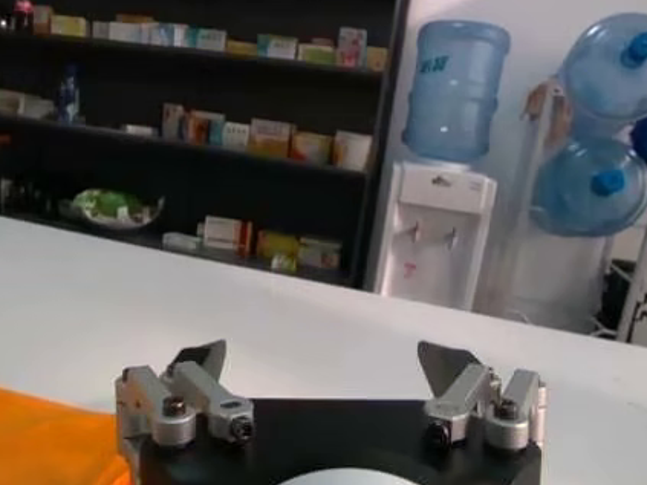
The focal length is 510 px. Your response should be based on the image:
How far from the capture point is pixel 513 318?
5.781 feet

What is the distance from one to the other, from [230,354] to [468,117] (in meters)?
1.25

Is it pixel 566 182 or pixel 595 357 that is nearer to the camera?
pixel 595 357

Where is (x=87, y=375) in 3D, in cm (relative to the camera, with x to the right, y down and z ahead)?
(-17.1, 9.7, 35.9)

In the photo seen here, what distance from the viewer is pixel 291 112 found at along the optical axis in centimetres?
183.8

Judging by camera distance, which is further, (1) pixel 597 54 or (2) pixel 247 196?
(2) pixel 247 196

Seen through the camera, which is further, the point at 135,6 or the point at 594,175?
the point at 135,6

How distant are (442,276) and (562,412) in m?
1.14

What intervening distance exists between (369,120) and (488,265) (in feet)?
2.11

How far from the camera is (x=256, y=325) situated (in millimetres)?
480

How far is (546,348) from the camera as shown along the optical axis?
0.53 m

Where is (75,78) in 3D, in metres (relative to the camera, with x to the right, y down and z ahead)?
(-0.920, -0.606, 1.816)

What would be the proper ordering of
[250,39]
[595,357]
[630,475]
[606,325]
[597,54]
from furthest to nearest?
[250,39] > [606,325] > [597,54] > [595,357] > [630,475]

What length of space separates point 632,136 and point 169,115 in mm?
1538

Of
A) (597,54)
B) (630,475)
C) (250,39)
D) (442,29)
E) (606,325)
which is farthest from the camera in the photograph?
(250,39)

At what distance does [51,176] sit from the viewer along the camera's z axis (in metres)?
2.08

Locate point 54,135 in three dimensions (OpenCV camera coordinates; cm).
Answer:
(-112.1, -44.5, 203.7)

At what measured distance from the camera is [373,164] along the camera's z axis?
5.199 ft

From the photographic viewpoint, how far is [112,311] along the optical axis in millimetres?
466

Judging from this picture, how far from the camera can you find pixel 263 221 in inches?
75.78

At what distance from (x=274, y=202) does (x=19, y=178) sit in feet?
3.78

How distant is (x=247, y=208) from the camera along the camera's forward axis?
1.93 meters

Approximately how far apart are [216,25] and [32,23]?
2.190ft
